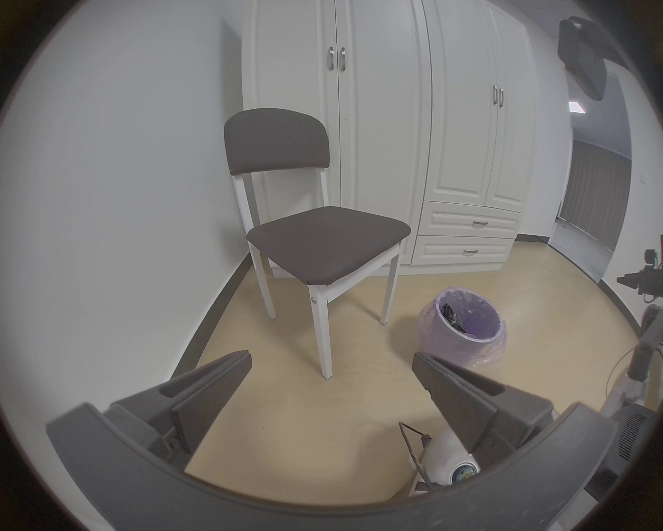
Looking through the camera, the spot at pixel <184, 308> is about 55.2 cm away.
Looking through the camera, the spot at pixel <370, 105> is about 56.0 cm away.
Looking through the camera, the spot at pixel <420, 409> is about 42.6 cm away.
Looking through the camera, the spot at pixel <252, 270> is about 112.7 cm away.
Looking through the camera, the spot at pixel <339, 411> is about 45.1 cm away.
Looking through the camera, the spot at pixel <332, 368> is about 57.7 cm away.
The spot at pixel <281, 229> appears at a camera distance of 49.9 cm.
